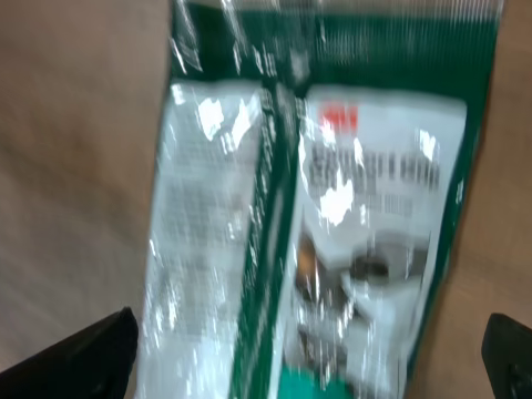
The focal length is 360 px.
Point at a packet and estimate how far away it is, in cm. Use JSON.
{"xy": [325, 105], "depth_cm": 14.2}
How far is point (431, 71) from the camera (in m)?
0.138
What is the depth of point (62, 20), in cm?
19.7
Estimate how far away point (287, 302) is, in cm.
14.9
